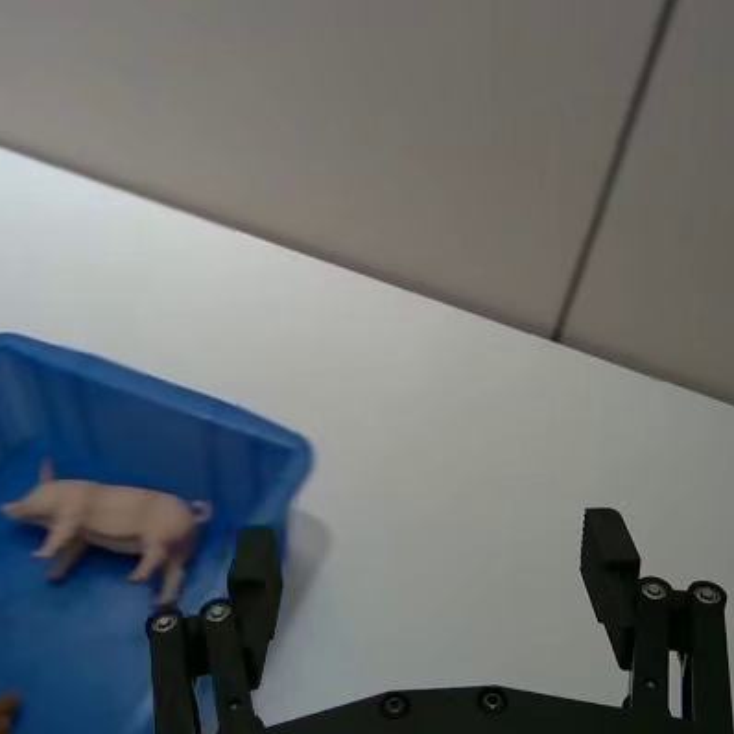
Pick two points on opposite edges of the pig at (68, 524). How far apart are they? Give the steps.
True span ≈ 9.4 cm
Opposite edges: (3, 507), (189, 557)
Span in the image = √((189 - 3)² + (557 - 507)²) = 193 px
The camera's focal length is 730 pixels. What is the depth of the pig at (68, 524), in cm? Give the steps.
Depth = focal length · true span / span in the image = 730 · 9.4 / 193 = 35.6 cm
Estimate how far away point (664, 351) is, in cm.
50.1
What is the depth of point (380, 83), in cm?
46.9
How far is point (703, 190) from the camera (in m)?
0.426
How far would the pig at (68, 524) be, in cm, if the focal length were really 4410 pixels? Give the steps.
Depth = focal length · true span / span in the image = 4410 · 9.4 / 193 = 214.8 cm
